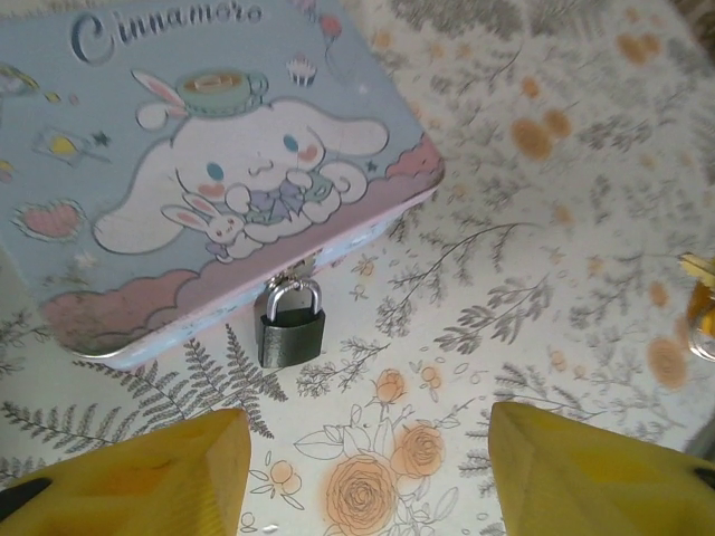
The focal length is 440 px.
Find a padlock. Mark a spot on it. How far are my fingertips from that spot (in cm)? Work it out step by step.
Where the fingertips would meet: pixel (369, 427), depth ≈ 9.4 cm
Padlock: pixel (292, 334), depth ≈ 20.7 cm
Forward = object depth − fingertip depth = 20.7 − 9.4 = 11.3 cm
Right of the fingertips ≈ -3.5 cm
Down from the fingertips ≈ -0.3 cm
Straight-line distance = √(forward² + right² + down²) = √(11.3² + (-3.5)² + (-0.3)²) = 11.8 cm
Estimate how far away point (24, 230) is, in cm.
13.9
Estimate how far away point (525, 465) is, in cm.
7.4
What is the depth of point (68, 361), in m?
0.195
